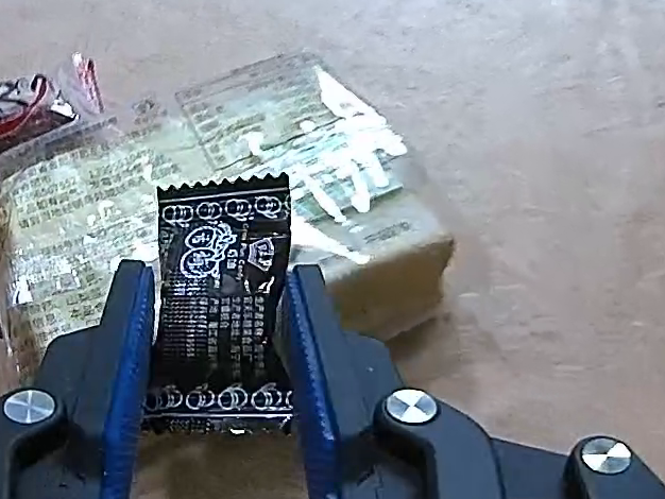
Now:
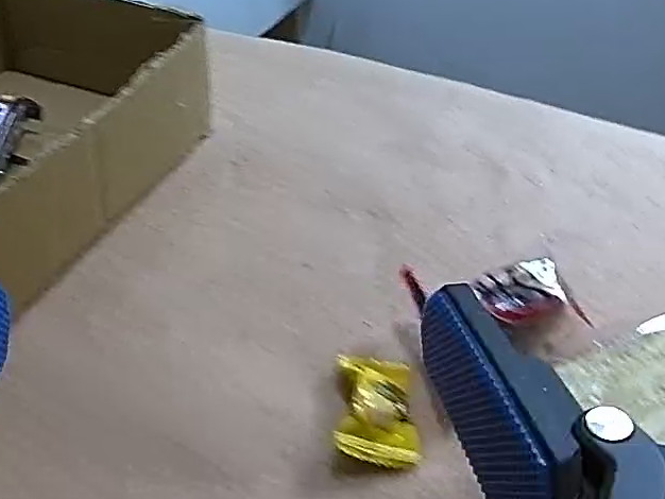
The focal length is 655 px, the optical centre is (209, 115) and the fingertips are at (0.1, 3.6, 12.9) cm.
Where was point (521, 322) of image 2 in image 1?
out of view
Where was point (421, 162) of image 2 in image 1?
[16, 20]
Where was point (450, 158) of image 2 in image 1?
[48, 11]
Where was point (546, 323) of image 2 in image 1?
[32, 135]
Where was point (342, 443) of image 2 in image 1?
out of view
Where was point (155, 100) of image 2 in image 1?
out of view
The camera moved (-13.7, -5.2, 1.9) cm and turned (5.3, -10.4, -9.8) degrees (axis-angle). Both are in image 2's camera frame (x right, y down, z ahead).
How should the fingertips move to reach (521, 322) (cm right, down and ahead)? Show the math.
In image 1: out of view, so can't triangulate
Estimated depth ≈ 19.3 cm
Right of the camera ≈ 10.4 cm
Down from the camera ≈ 6.9 cm
Offset = (right, down, depth) − fingertips = (10.4, 6.9, 19.3) − (0.1, 3.6, 12.9) = (10.3, 3.3, 6.4) cm
Would the fingertips close on that exact spot? no
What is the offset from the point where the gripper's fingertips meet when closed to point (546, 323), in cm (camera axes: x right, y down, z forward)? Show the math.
In image 1: (32, 135)
Lens distortion: too large to triangulate
Estimated depth ≈ 19.5 cm
Right of the camera ≈ 11.5 cm
Down from the camera ≈ 7.1 cm
Offset = (right, down, depth) − fingertips = (11.5, 7.1, 19.5) − (0.1, 3.6, 12.9) = (11.4, 3.5, 6.6) cm
Would the fingertips close on that exact spot? no
